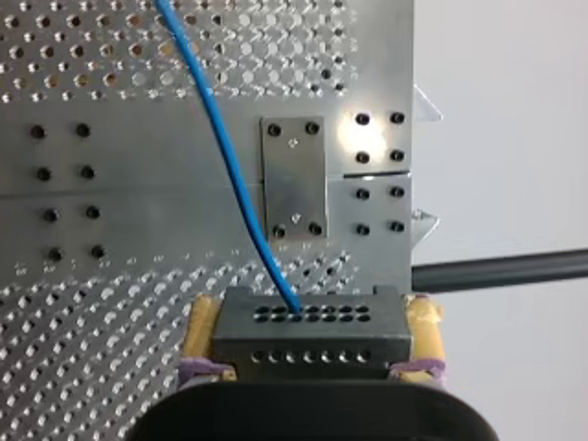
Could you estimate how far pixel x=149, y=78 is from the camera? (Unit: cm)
41.6 centimetres.
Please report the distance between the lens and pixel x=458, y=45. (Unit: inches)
18.6 inches.
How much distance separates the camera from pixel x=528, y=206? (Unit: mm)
523 millimetres.
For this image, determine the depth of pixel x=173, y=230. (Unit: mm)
441 millimetres.
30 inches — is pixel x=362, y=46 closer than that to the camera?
Yes.
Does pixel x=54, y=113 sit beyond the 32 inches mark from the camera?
No.
